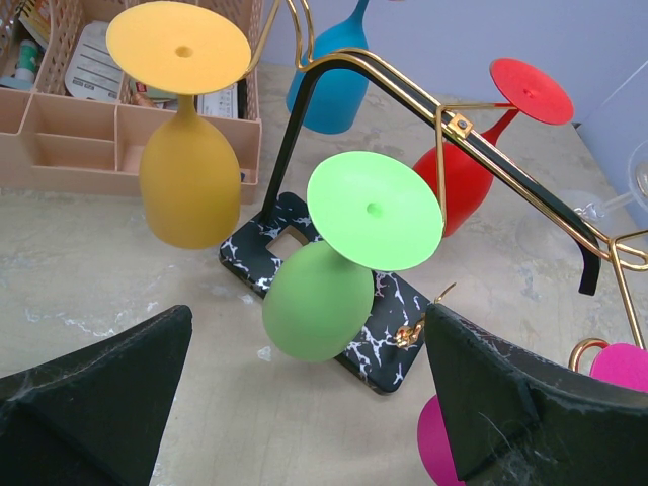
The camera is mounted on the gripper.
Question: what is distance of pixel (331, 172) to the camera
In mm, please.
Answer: approx. 210 mm

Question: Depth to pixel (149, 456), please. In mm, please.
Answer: approx. 112 mm

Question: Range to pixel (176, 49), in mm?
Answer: approx. 212 mm

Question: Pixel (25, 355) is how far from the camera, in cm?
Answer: approx. 36.7 cm

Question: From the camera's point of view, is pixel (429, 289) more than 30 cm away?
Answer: yep

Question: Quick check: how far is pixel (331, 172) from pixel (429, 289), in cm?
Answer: approx. 38.0 cm

